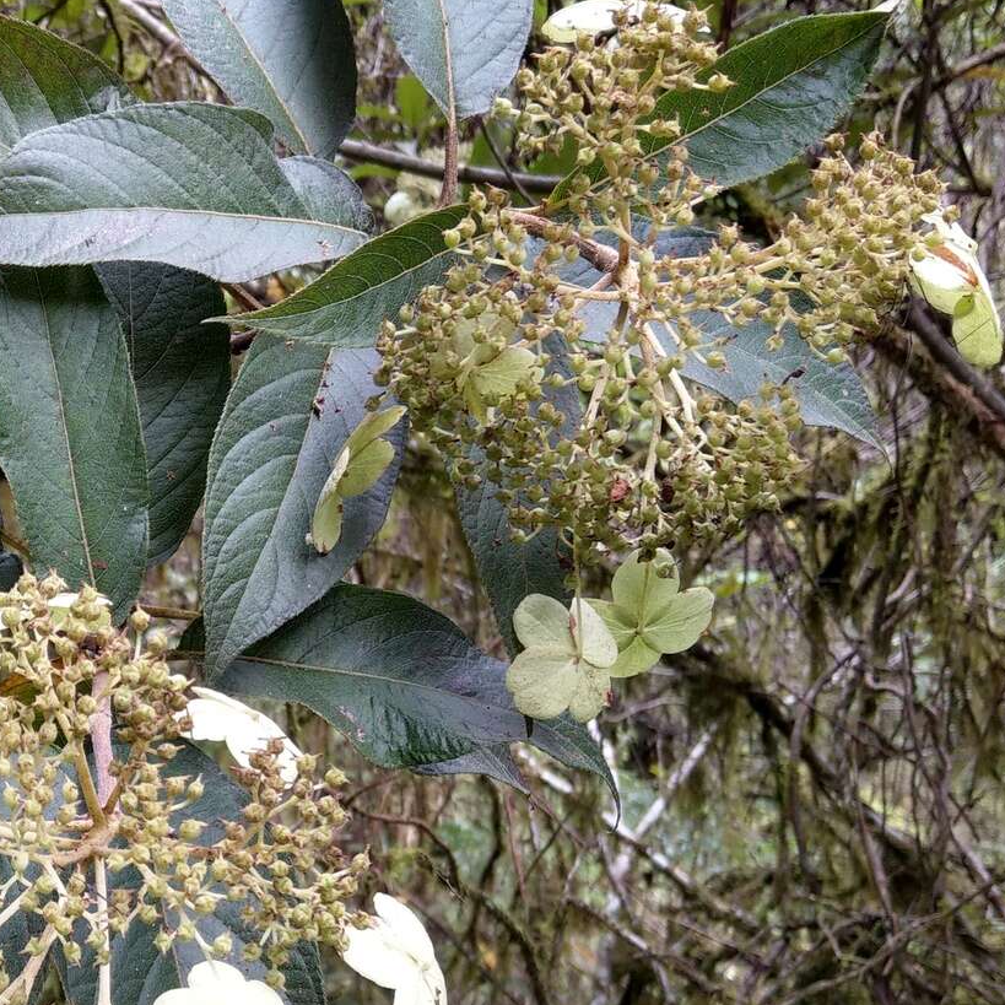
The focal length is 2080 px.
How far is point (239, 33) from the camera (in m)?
0.516
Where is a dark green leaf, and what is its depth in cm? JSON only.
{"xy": [144, 200], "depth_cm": 46.0}
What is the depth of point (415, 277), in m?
0.457
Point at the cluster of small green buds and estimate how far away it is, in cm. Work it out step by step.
Position in the image: (647, 298)
Endpoints: (511, 519), (722, 76)
Size in the image = sqrt((722 - 511)^2 + (519 - 76)^2) = 491 px
True size: about 10.9 cm
Depth = focal length * true size / size in the image = 2080 * 10.9 / 491 = 46.2 cm
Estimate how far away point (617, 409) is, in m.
0.458
